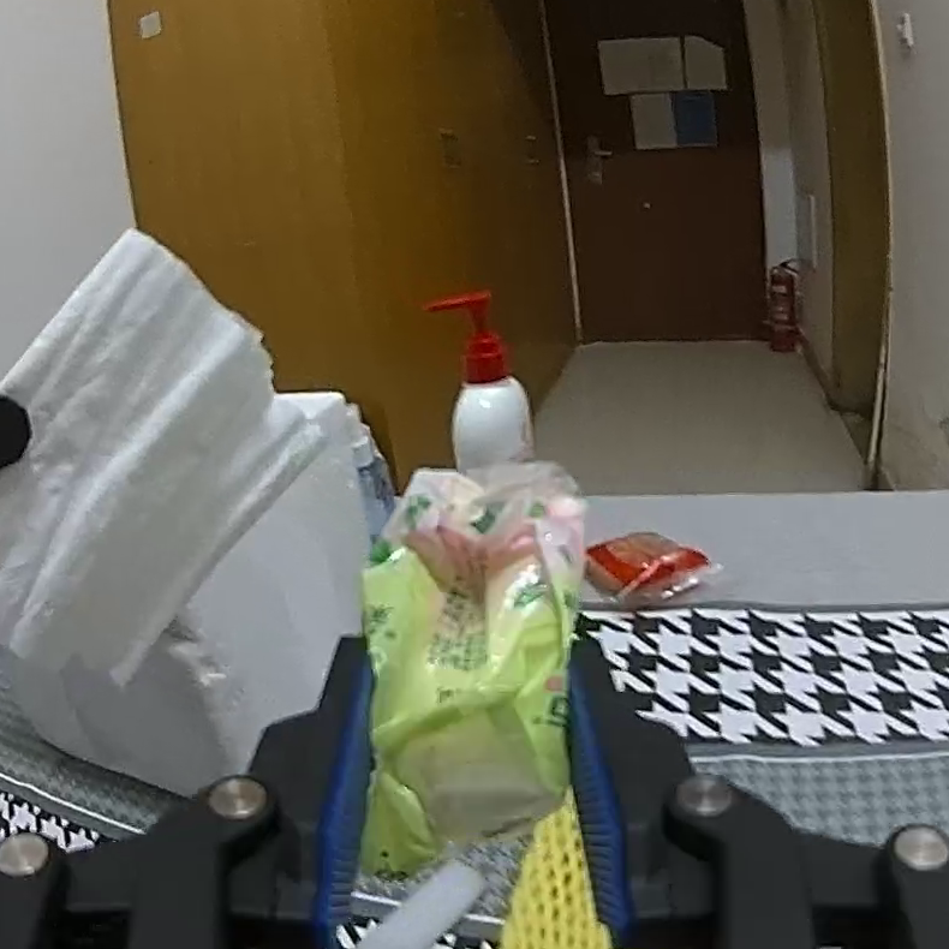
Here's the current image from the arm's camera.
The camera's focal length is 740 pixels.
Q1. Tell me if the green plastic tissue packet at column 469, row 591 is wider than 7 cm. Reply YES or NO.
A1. NO.

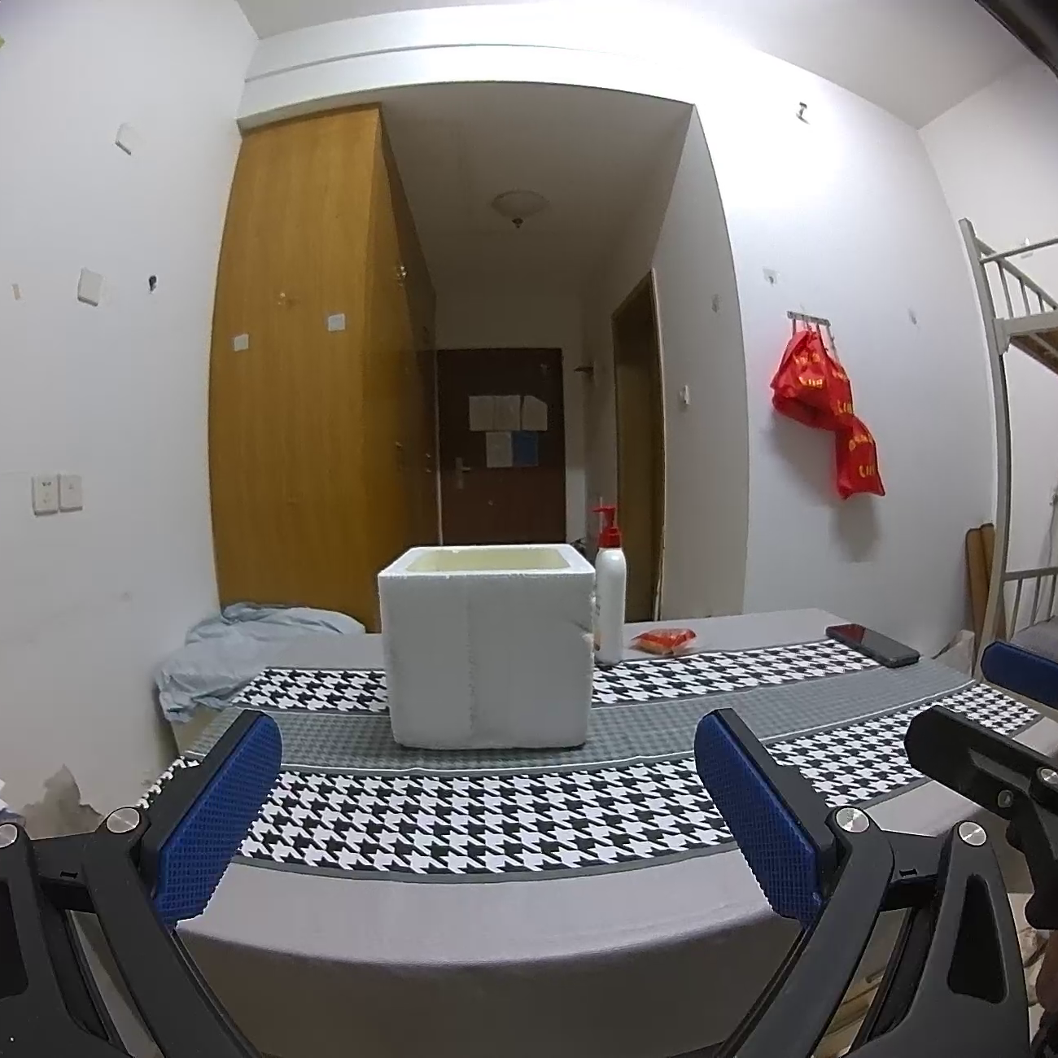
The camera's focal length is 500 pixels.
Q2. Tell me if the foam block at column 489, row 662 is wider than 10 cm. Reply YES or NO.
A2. YES.

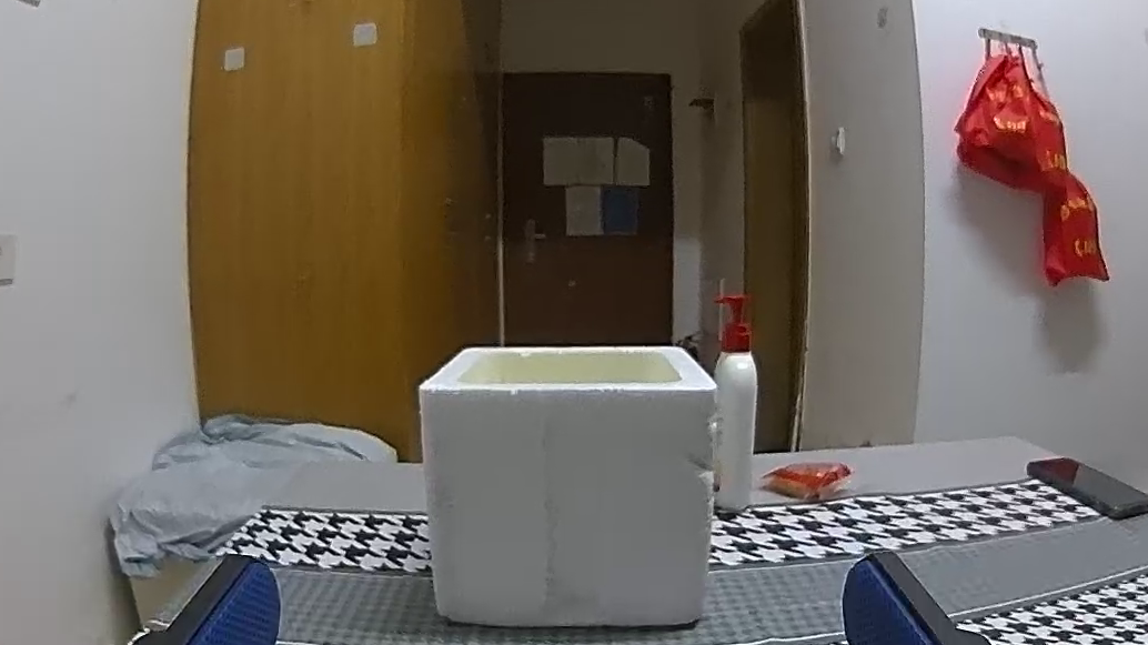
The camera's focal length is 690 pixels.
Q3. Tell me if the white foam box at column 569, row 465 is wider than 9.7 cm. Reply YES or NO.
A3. YES.

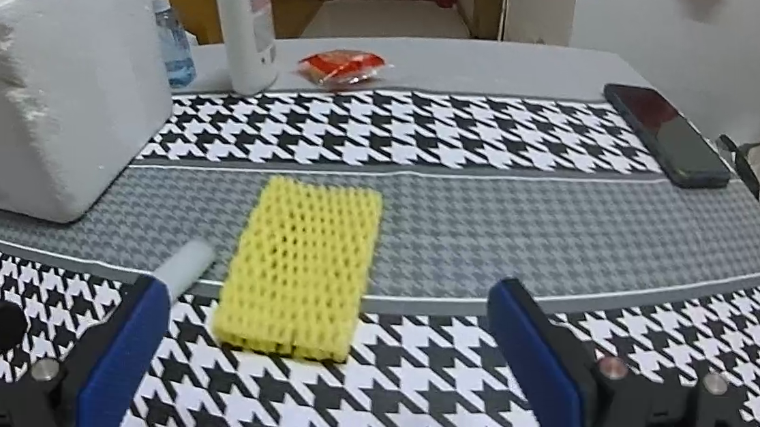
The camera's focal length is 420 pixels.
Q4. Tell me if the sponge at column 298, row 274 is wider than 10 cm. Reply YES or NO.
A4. NO.

